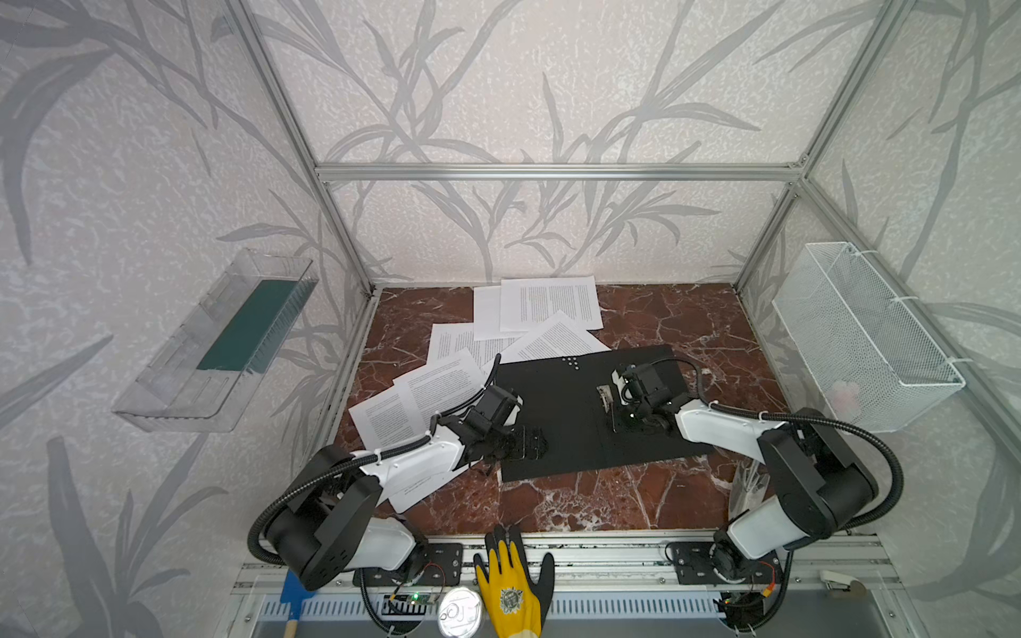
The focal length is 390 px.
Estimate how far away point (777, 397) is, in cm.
99.6
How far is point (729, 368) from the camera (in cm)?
105.2
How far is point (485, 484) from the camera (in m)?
0.855
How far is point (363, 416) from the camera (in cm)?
95.8
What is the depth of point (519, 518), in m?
0.816
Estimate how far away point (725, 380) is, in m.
1.025
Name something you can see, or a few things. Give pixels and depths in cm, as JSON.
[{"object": "printed paper", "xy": [526, 303], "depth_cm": 119.1}, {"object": "yellow black work glove", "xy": [504, 560], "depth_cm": 73.9}]
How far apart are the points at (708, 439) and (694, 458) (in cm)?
31.6
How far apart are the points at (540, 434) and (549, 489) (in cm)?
14.5
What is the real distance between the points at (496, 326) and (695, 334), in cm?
57.2
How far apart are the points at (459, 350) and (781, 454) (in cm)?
80.5
